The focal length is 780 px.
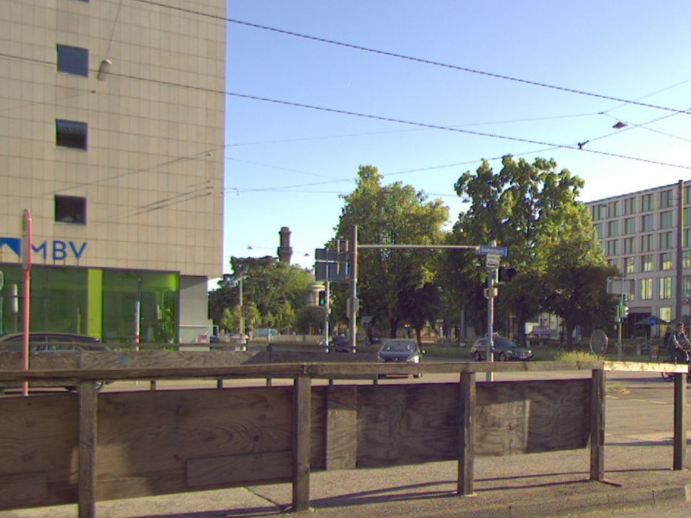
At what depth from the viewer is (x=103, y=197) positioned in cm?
3888

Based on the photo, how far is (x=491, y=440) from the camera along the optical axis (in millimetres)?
6480

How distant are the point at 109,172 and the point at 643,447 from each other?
34.0 meters

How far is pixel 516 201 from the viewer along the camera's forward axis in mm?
67165

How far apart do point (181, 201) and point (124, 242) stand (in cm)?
328

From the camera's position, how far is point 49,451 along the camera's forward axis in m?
5.21

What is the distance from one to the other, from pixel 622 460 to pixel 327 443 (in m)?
3.60

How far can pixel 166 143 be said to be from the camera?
132 feet

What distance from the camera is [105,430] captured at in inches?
211

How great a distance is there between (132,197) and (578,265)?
33.6 m

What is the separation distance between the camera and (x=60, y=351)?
55.7ft

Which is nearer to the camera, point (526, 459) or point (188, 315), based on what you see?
point (526, 459)

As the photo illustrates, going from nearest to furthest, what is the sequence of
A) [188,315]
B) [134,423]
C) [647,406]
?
[134,423]
[647,406]
[188,315]

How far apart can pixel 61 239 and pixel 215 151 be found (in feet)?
31.2

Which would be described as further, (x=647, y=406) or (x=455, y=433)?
(x=647, y=406)

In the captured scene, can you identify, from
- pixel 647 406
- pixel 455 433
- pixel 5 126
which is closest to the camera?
pixel 455 433

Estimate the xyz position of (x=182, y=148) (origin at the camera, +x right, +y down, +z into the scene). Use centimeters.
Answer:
(-773, -508, 4041)

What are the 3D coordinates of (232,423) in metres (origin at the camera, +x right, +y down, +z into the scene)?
(-0.79, 1.13, 5.66)

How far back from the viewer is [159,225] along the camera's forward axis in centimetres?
3971

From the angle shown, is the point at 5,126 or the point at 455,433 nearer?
the point at 455,433

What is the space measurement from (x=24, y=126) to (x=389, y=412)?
117ft

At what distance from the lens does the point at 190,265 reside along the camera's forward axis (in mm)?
40112

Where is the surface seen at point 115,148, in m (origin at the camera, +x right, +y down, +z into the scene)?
(-10.55, -4.85, 39.25)
